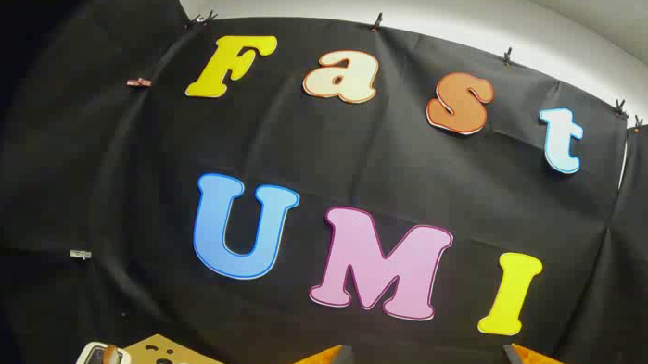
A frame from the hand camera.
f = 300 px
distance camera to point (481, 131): 31.8 in.
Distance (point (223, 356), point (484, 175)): 41.0 in.
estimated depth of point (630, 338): 16.5 in.
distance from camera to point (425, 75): 34.5 in.
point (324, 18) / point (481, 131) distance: 29.8 in.
